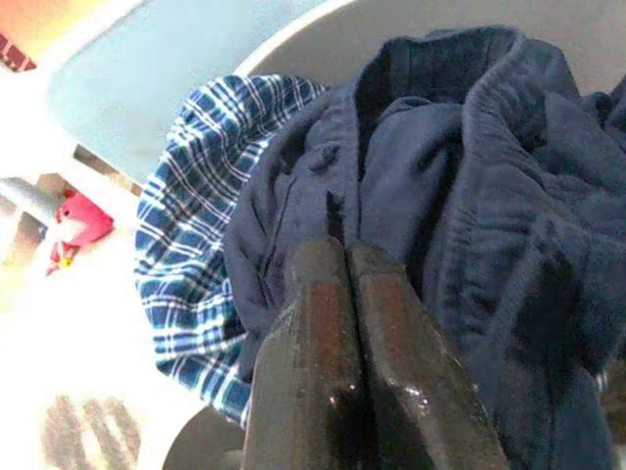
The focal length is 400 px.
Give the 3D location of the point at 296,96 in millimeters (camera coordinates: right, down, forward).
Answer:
(-13, -108, 304)

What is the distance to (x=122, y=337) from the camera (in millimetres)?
886

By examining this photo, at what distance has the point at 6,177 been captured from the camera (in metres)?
0.918

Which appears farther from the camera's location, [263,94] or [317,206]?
[263,94]

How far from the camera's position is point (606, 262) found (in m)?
0.123

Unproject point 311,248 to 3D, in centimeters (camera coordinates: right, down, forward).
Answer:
(-0.1, 0.2, 7.8)

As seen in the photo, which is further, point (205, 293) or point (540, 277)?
point (205, 293)

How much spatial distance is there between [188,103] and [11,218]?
40.16 inches

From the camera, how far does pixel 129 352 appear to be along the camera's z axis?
2.844ft

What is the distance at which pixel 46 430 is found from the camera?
0.838 metres

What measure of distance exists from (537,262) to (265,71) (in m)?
0.239

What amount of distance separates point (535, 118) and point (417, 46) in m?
0.084

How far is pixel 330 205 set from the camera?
0.632 ft

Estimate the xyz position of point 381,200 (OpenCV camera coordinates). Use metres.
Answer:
(0.030, -0.016, 0.174)

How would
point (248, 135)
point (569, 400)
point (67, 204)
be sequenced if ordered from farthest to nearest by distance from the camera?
1. point (67, 204)
2. point (248, 135)
3. point (569, 400)

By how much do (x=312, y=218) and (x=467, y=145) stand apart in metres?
0.076

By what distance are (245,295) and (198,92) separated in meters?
0.165

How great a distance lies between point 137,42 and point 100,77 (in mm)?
36

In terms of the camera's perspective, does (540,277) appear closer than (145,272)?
Yes

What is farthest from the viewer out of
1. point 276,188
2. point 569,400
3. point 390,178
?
point 276,188

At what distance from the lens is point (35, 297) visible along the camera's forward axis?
0.993m

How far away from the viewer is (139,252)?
21.1 centimetres

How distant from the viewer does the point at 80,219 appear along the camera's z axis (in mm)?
958
